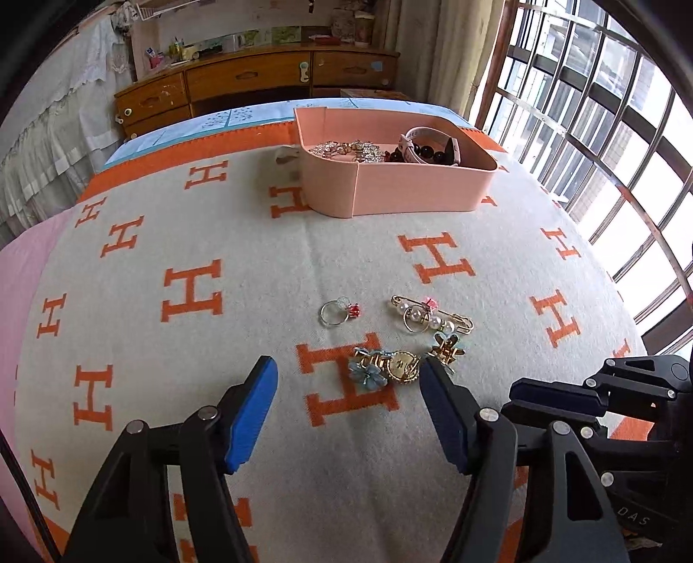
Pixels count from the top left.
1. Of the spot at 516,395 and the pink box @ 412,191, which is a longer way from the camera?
The pink box @ 412,191.
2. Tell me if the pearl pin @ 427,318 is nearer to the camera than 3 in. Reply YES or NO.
NO.
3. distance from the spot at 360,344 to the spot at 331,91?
42.6 in.
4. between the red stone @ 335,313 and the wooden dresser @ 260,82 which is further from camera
The wooden dresser.
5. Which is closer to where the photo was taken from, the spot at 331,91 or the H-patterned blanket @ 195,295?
The H-patterned blanket @ 195,295.
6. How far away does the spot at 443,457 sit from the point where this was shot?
4.4 in.
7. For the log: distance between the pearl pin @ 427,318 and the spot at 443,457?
3.2 in.
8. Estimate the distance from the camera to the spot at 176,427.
2.7 in.
